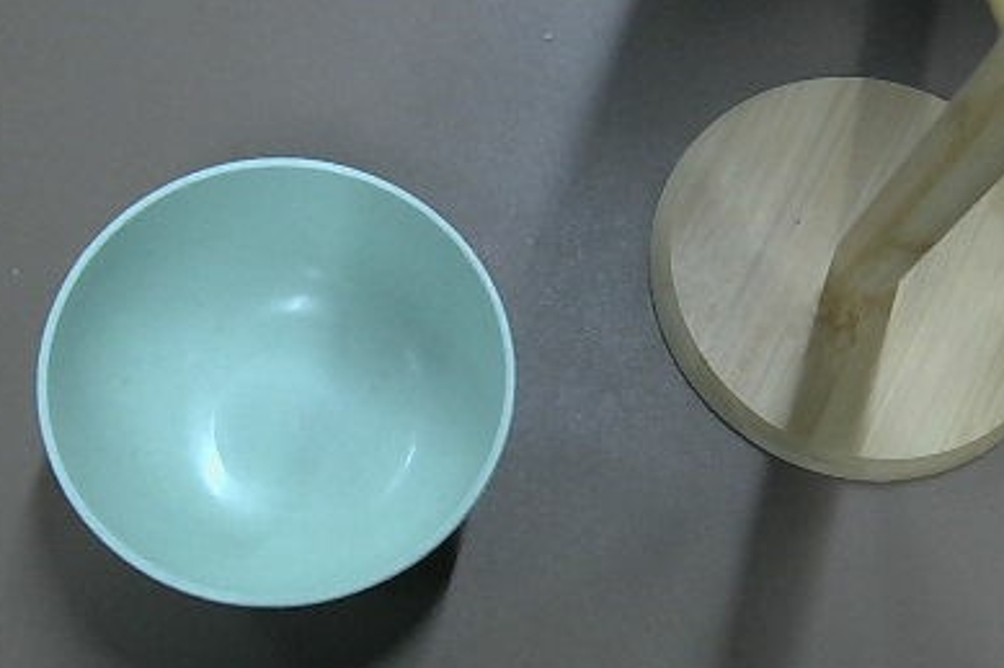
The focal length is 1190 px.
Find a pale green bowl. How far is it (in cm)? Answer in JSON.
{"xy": [274, 362], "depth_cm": 38.9}
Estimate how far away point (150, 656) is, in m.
0.370
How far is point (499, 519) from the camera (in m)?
0.392
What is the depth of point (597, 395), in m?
0.406
